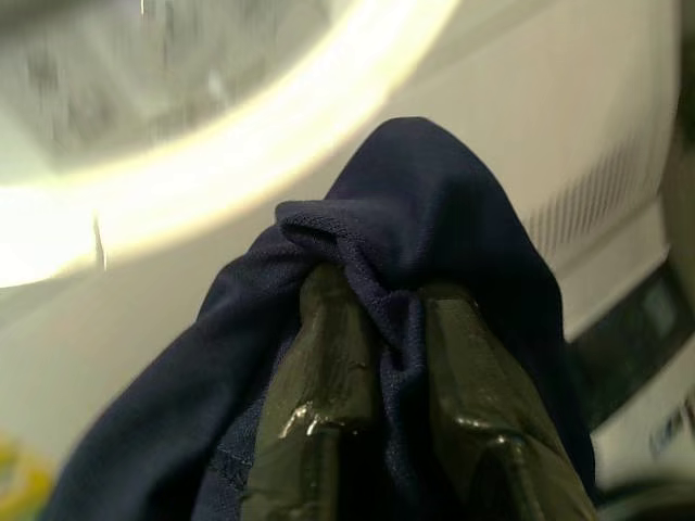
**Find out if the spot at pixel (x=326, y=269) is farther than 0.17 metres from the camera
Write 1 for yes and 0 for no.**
0

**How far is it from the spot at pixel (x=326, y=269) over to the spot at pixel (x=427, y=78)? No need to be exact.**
About 16 centimetres, straight-line.

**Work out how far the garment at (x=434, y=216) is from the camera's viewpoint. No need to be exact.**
8 centimetres, roughly.

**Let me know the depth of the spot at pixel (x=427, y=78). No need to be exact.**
I'd say 22 centimetres.

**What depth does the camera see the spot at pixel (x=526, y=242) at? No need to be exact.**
That's 10 centimetres.

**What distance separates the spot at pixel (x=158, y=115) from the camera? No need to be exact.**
I'd estimate 22 centimetres.

